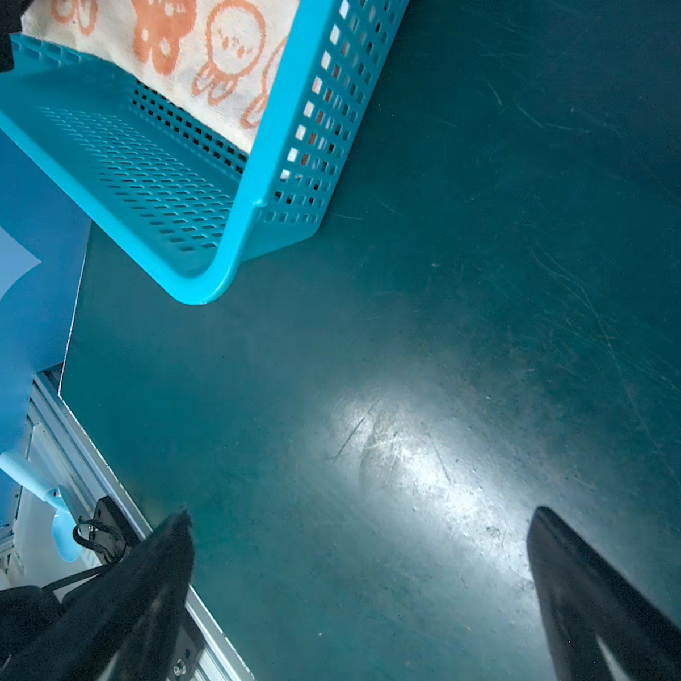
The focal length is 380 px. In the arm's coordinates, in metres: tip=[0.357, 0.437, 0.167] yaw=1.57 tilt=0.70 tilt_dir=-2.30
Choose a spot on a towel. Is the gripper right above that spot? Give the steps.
Towel: at (202, 50)
Spot straight below the gripper: (481, 406)
Offset right in the picture: about -0.172 m
Offset up in the picture: about 0.219 m
Picture right, in the arm's axes = (cos(yaw), sin(yaw)) = (cos(1.57), sin(1.57)) = (0.001, 1.000)
Picture up, in the arm's axes = (-sin(yaw), cos(yaw)) = (-1.000, 0.001)
Move = offset right * picture right + offset up * picture up = -0.172 * (0.001, 1.000) + 0.219 * (-1.000, 0.001) = (-0.219, -0.172) m
New position = tip + move = (0.357, 0.437) + (-0.219, -0.172) = (0.138, 0.265) m
Length of the move = sqrt((-0.219)^2 + (-0.172)^2) = 0.278 m
Lined up (within 0.02 m)? 0.278 >= 0.02, so no
